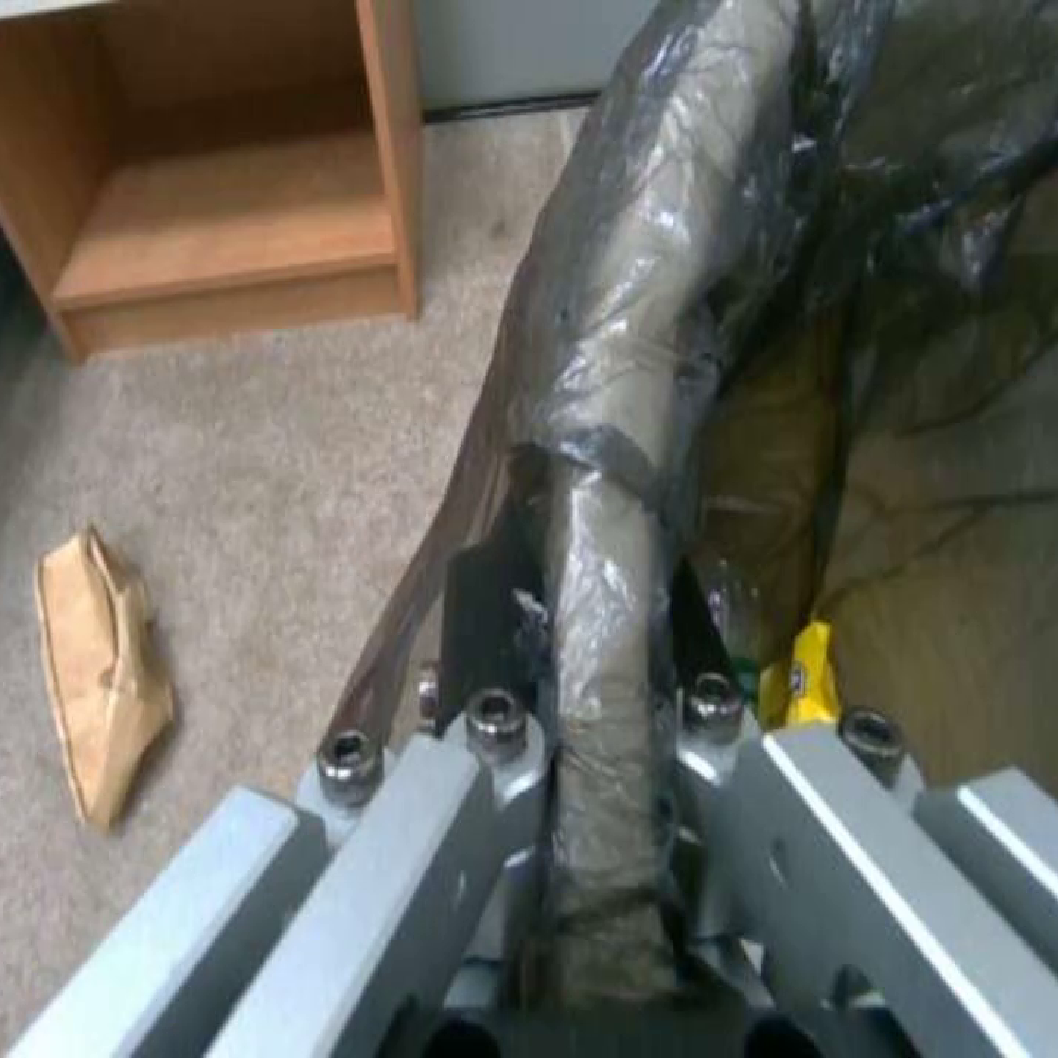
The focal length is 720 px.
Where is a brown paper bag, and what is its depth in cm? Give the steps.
Location: (110, 692)
Edge pixels: (49, 689), (156, 665)
Span in pixels = √((156 - 49)² + (689 - 665)²) = 110 px
Physical span ≈ 8.2 cm
Distance = focal length · physical span / span in pixels = 720 · 8.2 / 110 = 53.7 cm
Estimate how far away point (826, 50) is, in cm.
12.2
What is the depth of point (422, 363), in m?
0.749
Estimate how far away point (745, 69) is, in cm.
11.3
